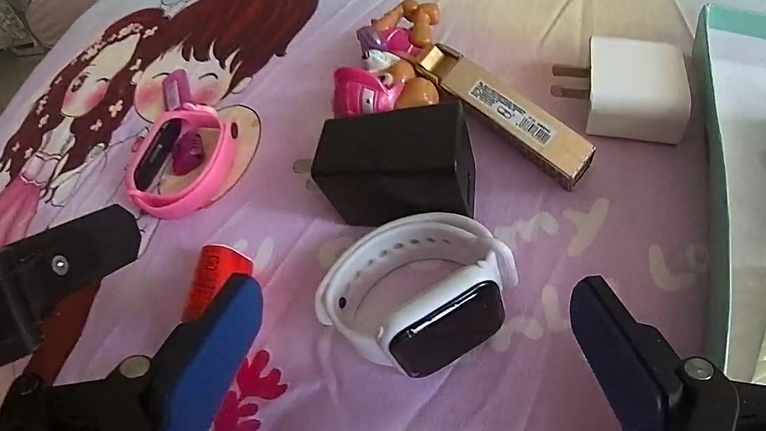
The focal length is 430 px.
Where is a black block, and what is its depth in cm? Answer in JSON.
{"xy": [383, 167], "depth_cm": 13.6}
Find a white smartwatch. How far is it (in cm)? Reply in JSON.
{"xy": [457, 313], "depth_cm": 11.5}
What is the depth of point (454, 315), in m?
0.114
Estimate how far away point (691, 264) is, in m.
0.127
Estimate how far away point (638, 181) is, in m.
0.152
